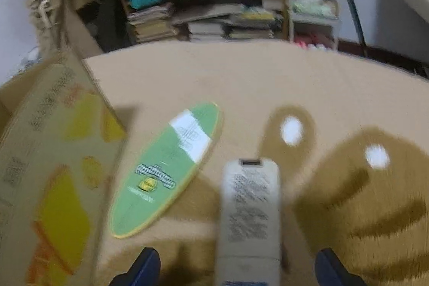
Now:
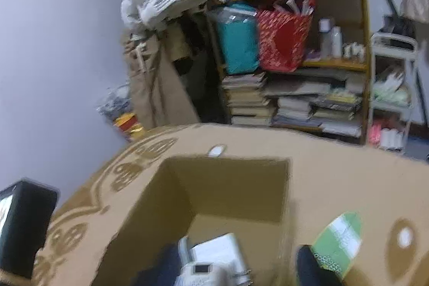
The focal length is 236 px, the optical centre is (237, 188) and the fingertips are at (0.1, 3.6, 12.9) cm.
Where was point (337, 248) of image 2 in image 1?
[175, 151]
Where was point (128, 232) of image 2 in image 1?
out of view
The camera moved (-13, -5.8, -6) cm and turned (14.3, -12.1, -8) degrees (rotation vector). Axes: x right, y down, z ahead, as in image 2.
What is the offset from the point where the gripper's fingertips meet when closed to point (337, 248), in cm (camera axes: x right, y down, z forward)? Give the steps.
Same point in image 1: (175, 151)
Lens distortion: too large to triangulate
Estimated depth ≈ 25.8 cm
Right of the camera ≈ 12.1 cm
Down from the camera ≈ 7.2 cm
Offset = (right, down, depth) - fingertips = (12.1, 7.2, 25.8) - (0.1, 3.6, 12.9) = (12.0, 3.6, 12.9) cm
Between the fingers? no
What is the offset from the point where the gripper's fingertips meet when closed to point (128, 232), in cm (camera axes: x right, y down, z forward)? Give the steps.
Same point in image 1: out of view, so can't triangulate
Estimated depth ≈ 20.7 cm
Right of the camera ≈ -10.5 cm
Down from the camera ≈ 4.2 cm
Offset = (right, down, depth) - fingertips = (-10.5, 4.2, 20.7) - (0.1, 3.6, 12.9) = (-10.6, 0.6, 7.8) cm
Between the fingers? no
